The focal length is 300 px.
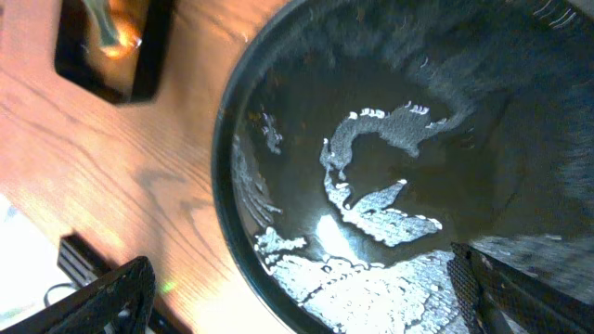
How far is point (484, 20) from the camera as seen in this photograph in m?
0.219

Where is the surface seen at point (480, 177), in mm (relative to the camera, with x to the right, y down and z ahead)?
(144, 9, 232)

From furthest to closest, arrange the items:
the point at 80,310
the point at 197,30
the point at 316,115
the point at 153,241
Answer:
1. the point at 153,241
2. the point at 197,30
3. the point at 316,115
4. the point at 80,310

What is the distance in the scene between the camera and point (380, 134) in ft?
0.866

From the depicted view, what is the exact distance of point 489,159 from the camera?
0.748ft

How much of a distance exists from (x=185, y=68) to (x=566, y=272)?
411 mm

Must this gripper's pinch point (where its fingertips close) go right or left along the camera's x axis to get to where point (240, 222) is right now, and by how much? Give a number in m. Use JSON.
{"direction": "left", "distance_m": 0.061}

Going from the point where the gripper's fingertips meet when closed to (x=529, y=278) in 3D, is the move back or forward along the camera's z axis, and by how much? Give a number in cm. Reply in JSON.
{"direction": "back", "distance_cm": 2.5}

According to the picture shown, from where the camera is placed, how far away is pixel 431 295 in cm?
25.6

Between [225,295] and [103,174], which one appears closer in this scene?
[225,295]

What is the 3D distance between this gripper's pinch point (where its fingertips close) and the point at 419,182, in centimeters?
19.1

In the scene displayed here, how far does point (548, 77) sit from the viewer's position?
8.11 inches

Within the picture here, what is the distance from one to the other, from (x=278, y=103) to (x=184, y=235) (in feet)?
0.716

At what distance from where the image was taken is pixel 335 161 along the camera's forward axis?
0.285m

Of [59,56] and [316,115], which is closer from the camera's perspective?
[316,115]

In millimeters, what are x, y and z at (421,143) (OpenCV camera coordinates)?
(106, -19, 249)

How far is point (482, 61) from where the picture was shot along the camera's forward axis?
0.223 meters

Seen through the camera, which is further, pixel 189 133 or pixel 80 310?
pixel 189 133

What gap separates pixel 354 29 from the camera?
0.264 m

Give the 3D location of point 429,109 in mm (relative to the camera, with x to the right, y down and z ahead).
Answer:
(110, -45, 244)

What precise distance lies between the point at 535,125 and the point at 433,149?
0.069 m

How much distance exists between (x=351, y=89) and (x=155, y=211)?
1.025ft

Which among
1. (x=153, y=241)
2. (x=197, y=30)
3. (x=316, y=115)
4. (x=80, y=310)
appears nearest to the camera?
(x=80, y=310)

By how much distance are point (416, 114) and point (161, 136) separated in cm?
31.4

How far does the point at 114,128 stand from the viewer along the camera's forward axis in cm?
44.1

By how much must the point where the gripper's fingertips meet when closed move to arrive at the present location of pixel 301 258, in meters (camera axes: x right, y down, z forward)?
(0.007, 0.061, 0.216)

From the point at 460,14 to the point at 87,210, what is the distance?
22.48 inches
